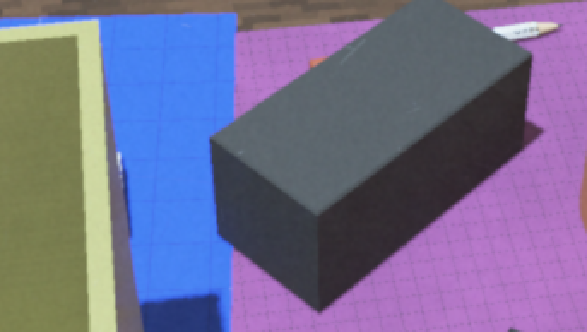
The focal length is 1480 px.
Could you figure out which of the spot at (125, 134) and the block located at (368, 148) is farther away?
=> I'd go with the spot at (125, 134).
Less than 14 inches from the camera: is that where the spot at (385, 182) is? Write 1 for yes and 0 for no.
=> 0
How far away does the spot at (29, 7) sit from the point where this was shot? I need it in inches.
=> 78.9 inches, roughly.
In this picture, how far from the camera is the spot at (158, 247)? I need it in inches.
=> Estimated at 24.4 inches.
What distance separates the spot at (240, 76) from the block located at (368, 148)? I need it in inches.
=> Around 5.3 inches.
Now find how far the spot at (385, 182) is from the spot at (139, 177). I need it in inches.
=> roughly 4.9 inches
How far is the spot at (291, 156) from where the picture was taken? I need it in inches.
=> I'd say 22.5 inches.
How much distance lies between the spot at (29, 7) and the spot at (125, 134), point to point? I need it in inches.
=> I get 54.3 inches.
